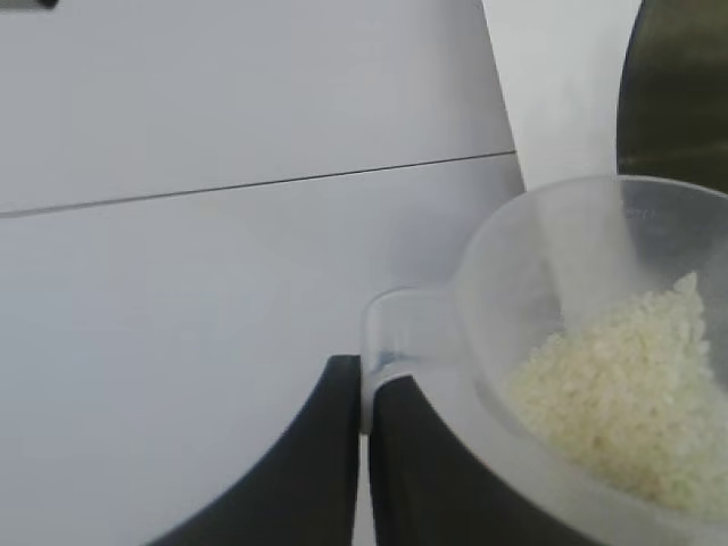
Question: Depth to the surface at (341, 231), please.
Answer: Close to 19.3 inches.

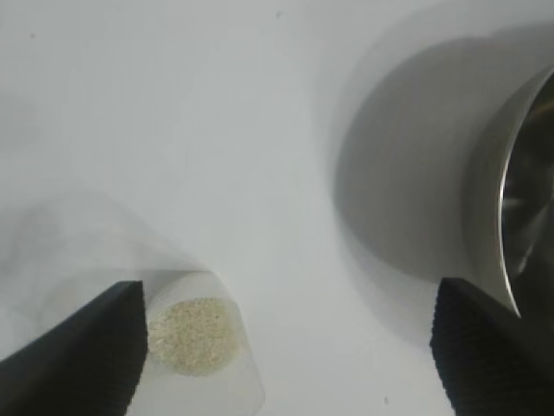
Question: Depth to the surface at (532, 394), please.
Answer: Close to 3.1 inches.

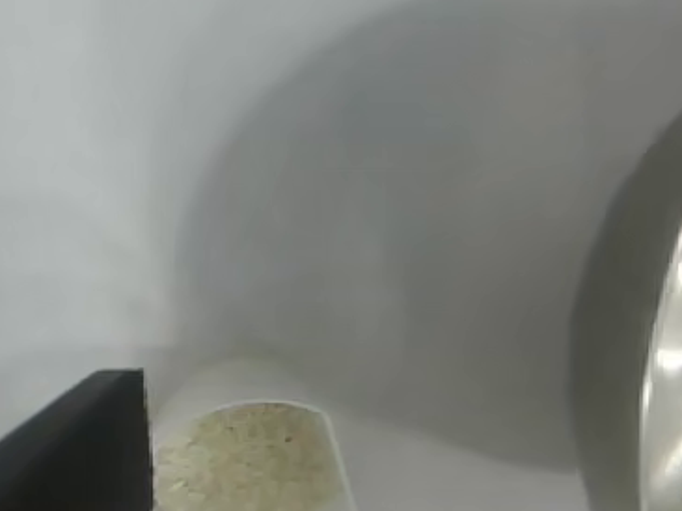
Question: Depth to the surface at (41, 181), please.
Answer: Close to 12.1 inches.

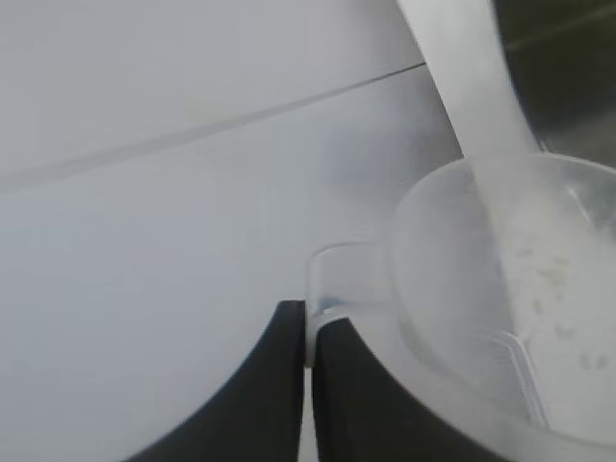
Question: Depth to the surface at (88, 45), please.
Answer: Close to 17.1 inches.

